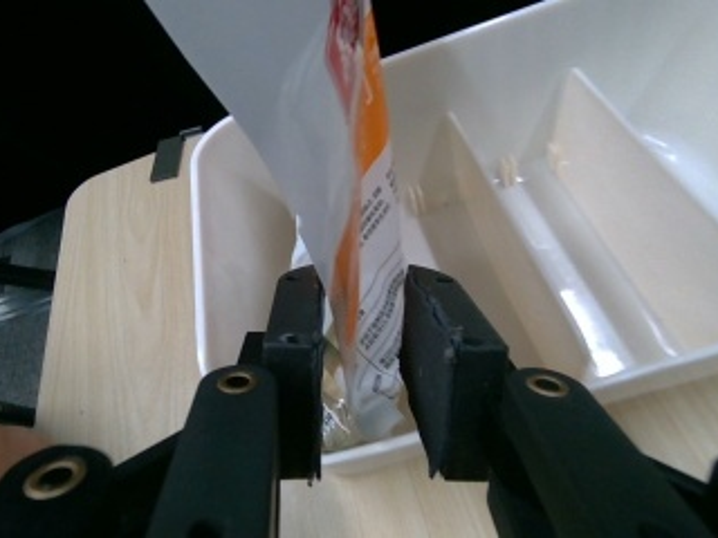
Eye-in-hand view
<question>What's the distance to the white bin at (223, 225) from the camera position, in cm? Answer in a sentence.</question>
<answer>The range from the camera to the white bin at (223, 225) is 20.1 centimetres.</answer>
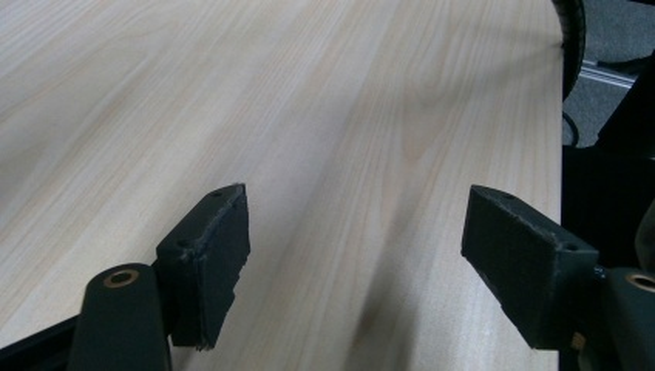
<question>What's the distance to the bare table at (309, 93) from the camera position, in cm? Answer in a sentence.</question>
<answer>The range from the camera to the bare table at (309, 93) is 17.9 centimetres.</answer>
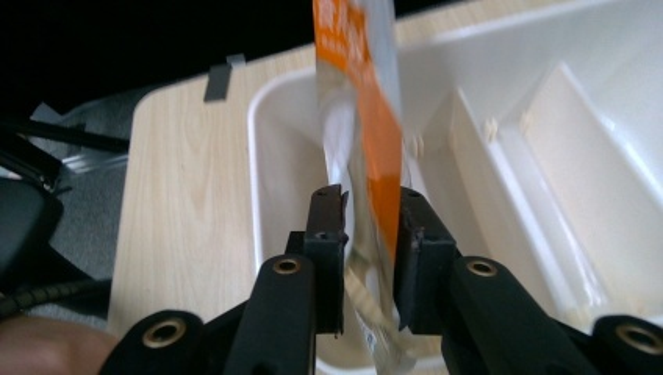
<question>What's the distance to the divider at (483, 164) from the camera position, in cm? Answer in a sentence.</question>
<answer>The range from the camera to the divider at (483, 164) is 19.1 centimetres.</answer>
